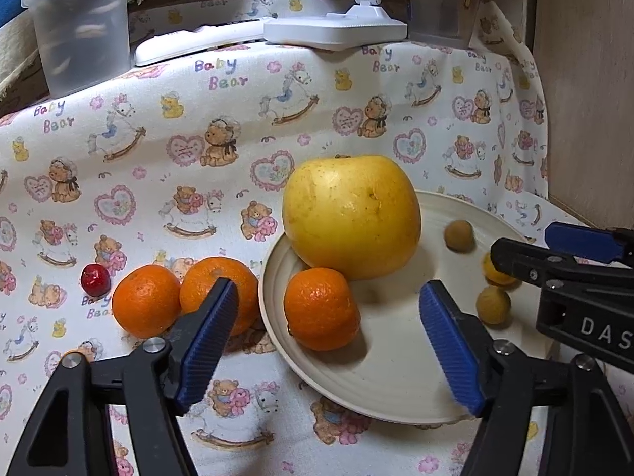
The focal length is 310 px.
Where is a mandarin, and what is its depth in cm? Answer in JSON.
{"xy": [321, 309], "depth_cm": 14.6}
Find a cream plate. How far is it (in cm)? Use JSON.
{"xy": [393, 384], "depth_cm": 14.3}
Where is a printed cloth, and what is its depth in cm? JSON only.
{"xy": [166, 167], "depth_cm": 20.9}
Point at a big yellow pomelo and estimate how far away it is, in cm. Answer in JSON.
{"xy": [351, 216], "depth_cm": 16.1}
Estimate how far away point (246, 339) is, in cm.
17.3
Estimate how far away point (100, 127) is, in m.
0.17
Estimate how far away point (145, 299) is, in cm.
15.3
